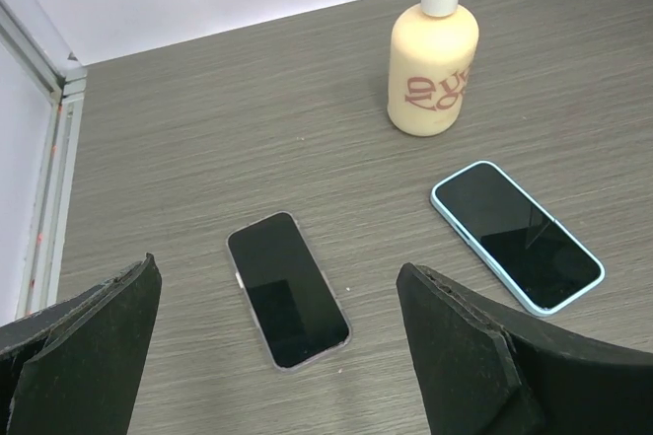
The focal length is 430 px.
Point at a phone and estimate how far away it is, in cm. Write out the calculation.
Location: (544, 265)
Opposite edges: (459, 171), (575, 299)
Size in the image = √((575 - 459)² + (299 - 171)²) = 173 px
Real size ≈ 15.2 cm
Distance from the camera = focal length × real size / size in the image = 430 × 15.2 / 173 = 37.8 cm
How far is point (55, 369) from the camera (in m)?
0.081
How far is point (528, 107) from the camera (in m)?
0.465
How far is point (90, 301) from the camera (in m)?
0.102
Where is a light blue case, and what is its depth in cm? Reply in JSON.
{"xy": [476, 246], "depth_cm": 38.4}
